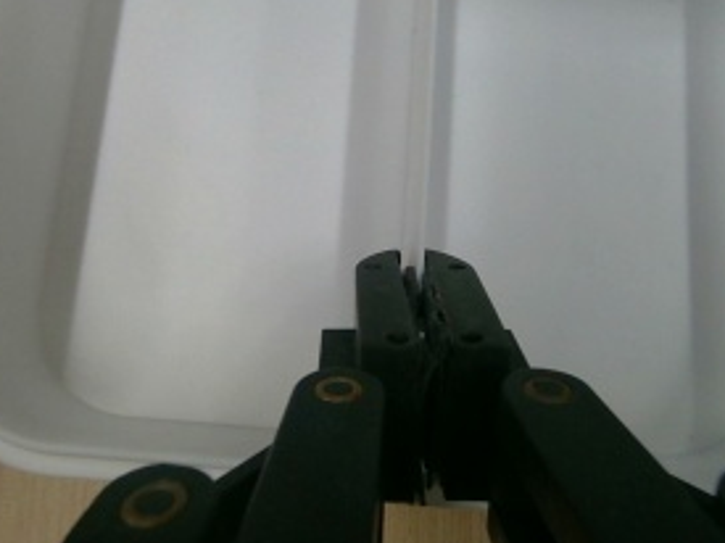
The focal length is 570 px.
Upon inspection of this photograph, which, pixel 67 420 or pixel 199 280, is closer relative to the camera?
pixel 67 420

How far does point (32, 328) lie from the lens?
15.2cm

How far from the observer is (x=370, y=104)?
169 mm

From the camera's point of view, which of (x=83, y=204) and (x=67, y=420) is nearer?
(x=67, y=420)

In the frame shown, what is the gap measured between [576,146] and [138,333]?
0.140 metres

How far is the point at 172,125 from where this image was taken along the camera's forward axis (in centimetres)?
16.7

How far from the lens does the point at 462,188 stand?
0.170m

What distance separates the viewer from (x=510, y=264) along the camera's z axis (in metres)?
0.169

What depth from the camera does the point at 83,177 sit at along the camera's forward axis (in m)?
0.164

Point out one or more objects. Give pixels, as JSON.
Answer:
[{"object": "central divider", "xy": [420, 96]}]

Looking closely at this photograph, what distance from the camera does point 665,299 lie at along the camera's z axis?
171mm

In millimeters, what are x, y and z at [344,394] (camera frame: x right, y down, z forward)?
(-2, 16, 73)

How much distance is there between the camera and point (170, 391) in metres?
0.157

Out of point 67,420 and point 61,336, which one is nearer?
point 67,420

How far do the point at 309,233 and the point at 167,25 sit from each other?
78mm

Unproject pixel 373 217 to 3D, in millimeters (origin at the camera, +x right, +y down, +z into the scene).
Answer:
(3, -16, 167)

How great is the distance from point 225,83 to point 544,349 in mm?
123
